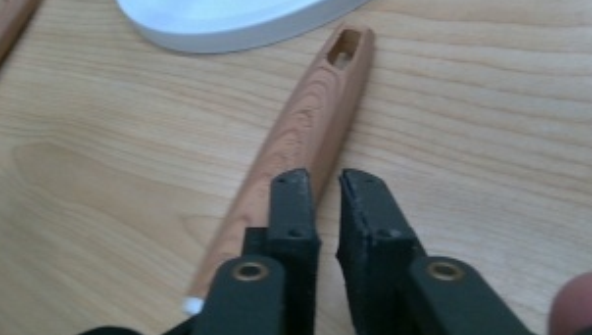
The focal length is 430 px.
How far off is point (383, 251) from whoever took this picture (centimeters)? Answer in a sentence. Point (383, 251) sits 7.4 centimeters from the camera.
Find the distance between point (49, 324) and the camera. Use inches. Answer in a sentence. Seen from the camera, point (49, 324) lies at a depth of 6.3 inches.
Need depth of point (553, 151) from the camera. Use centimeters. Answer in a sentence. From the lens, point (553, 151) is about 12.6 centimeters away.
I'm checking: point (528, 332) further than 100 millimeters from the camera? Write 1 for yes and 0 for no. 0
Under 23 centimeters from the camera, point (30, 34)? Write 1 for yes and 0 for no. 0
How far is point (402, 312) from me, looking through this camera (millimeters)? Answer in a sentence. The z-distance from the camera to point (402, 312) is 75 millimeters.
